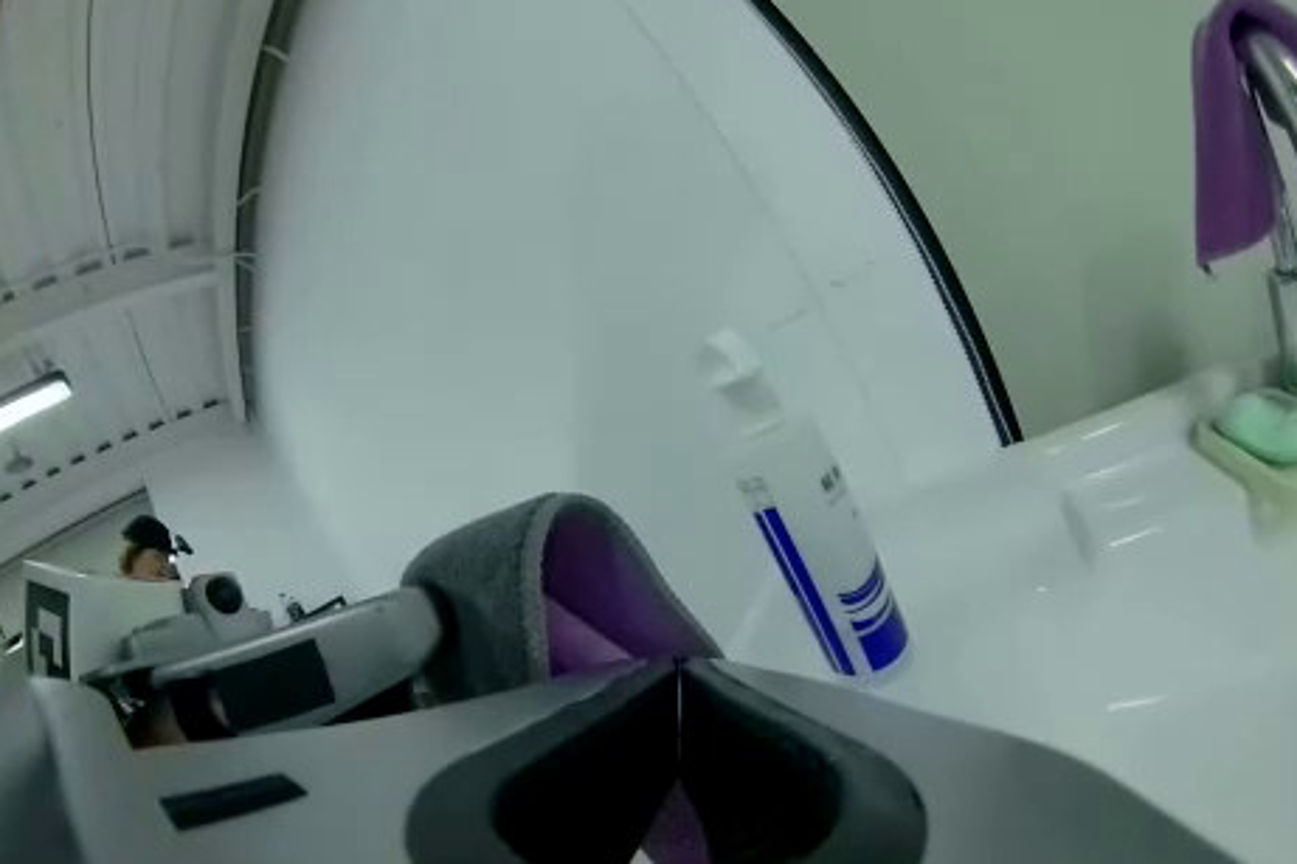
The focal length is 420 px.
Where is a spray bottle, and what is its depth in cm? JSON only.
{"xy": [811, 544], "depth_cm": 22.9}
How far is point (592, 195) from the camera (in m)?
0.436
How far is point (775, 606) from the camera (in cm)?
38.4
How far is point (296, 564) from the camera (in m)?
2.333
